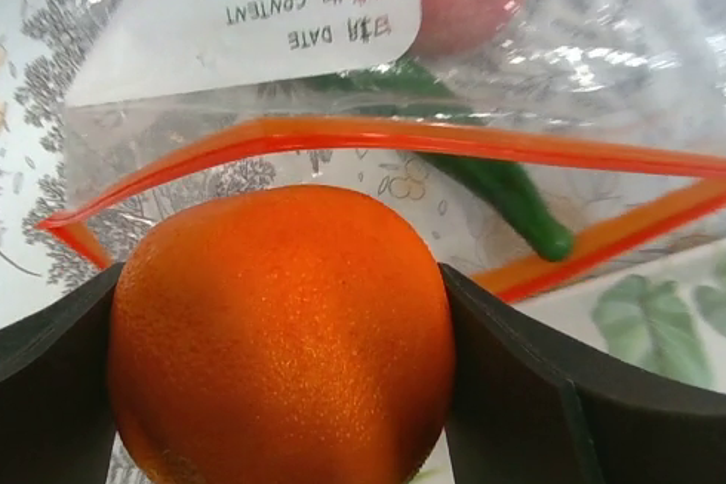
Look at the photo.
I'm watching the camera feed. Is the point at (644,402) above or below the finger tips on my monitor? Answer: Below
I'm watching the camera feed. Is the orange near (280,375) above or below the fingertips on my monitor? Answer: Below
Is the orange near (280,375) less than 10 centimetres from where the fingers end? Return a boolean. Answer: True
